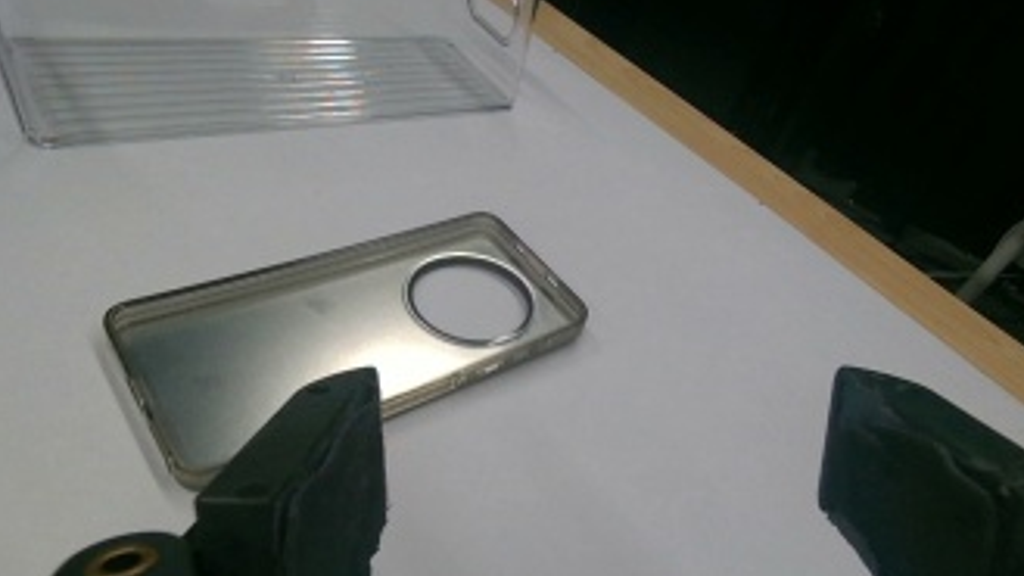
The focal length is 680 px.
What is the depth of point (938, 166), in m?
1.434
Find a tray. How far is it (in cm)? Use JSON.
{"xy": [259, 66], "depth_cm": 37.1}
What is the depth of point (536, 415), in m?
0.256
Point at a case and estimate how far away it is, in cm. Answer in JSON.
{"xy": [337, 334], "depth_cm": 25.7}
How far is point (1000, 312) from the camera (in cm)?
171.8
